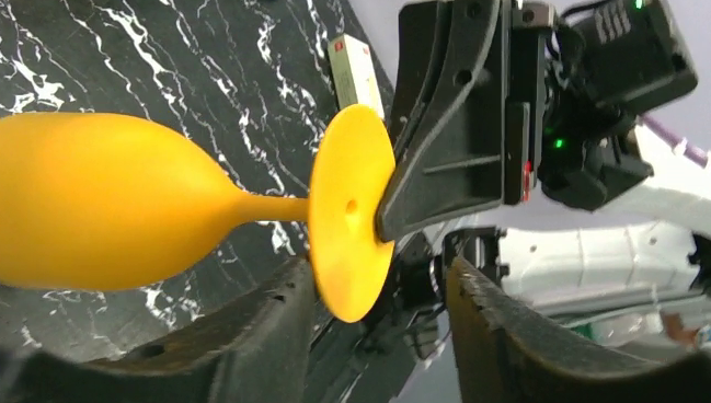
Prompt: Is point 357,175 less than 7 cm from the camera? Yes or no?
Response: No

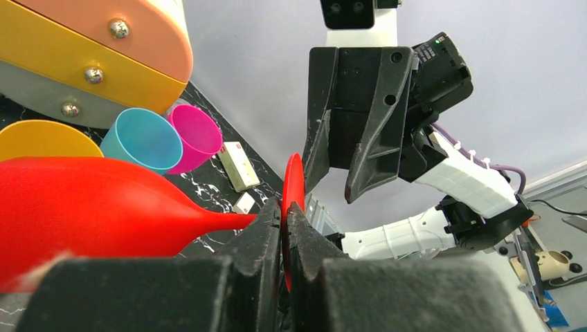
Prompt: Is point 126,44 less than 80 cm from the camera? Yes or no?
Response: Yes

